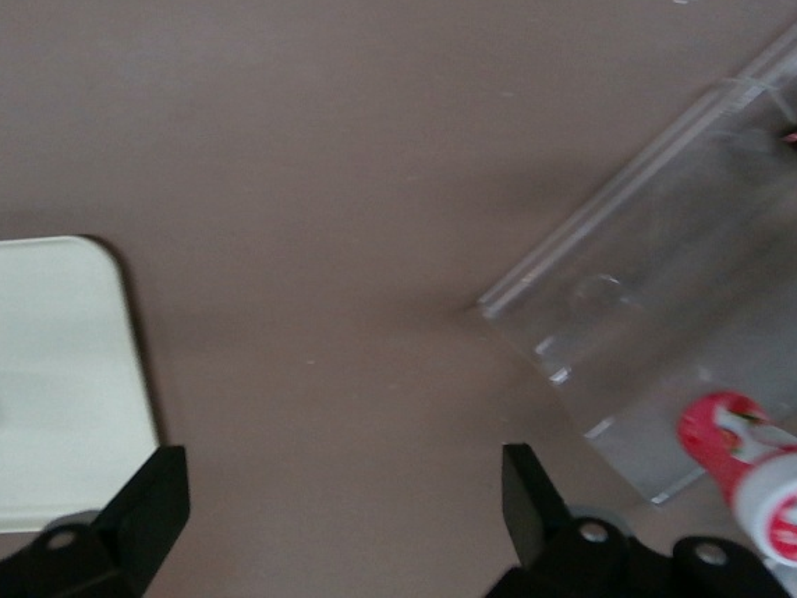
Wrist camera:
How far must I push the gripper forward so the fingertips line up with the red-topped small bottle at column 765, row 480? 3.9 in
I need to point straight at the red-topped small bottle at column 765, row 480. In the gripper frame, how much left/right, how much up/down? Right 7.8 in and down 2.6 in
